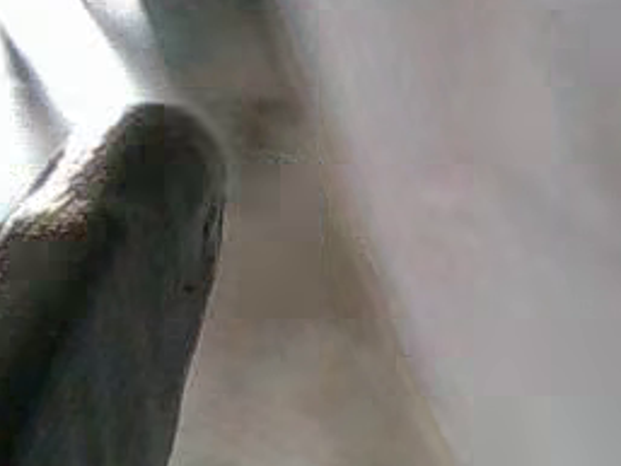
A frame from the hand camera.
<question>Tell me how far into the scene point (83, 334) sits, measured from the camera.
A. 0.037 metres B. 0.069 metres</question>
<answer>B. 0.069 metres</answer>
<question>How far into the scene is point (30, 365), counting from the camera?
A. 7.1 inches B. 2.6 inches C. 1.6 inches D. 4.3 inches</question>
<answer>B. 2.6 inches</answer>
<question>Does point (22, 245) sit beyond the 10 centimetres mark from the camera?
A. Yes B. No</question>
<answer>B. No</answer>
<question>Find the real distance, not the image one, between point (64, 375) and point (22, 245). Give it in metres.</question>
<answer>0.012 metres.</answer>
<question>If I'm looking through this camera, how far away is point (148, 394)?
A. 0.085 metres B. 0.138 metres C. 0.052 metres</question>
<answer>A. 0.085 metres</answer>
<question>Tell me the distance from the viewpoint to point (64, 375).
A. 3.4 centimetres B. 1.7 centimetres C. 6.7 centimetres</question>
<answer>C. 6.7 centimetres</answer>
